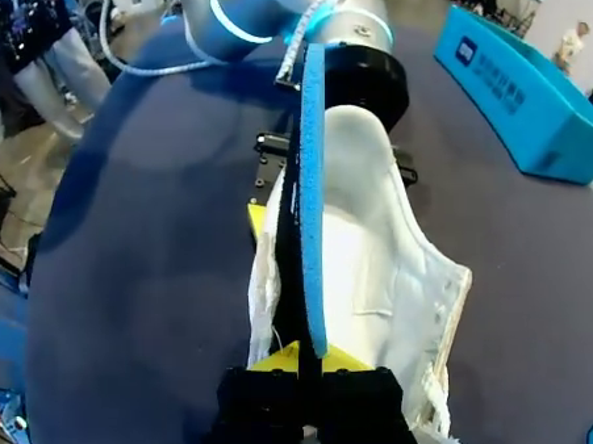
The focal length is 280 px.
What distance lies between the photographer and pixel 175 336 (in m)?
0.183

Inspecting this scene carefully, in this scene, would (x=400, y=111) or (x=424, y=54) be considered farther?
(x=424, y=54)

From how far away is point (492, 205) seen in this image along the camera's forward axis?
0.275m

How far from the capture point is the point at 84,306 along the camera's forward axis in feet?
0.604

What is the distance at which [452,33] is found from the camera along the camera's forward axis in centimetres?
40.6

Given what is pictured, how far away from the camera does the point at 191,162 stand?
0.271 metres

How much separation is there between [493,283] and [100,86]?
70.44 inches

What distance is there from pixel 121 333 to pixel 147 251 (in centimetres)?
7.5

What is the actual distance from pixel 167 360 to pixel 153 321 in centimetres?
3.3

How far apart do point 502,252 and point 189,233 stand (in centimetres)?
32.0

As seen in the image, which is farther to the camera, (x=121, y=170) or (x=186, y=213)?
(x=121, y=170)

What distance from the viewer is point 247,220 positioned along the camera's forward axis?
23.9 cm

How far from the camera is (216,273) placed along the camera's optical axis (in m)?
0.213

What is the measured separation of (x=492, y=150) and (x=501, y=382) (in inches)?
12.76

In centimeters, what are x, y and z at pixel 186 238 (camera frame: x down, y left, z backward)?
(1.3, 9.6, -22.6)

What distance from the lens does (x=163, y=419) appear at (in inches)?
5.84

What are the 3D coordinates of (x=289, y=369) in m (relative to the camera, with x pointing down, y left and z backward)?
(0.052, 0.003, -0.089)

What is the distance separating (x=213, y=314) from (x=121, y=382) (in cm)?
10.0

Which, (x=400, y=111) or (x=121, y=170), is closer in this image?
(x=400, y=111)

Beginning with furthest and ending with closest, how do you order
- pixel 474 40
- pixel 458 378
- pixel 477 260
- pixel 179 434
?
1. pixel 474 40
2. pixel 477 260
3. pixel 458 378
4. pixel 179 434

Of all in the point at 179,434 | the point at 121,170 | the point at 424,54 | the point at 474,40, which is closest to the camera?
the point at 179,434

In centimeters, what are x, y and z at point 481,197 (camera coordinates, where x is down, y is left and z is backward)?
(-3.3, -22.2, -27.9)

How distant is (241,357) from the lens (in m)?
0.180
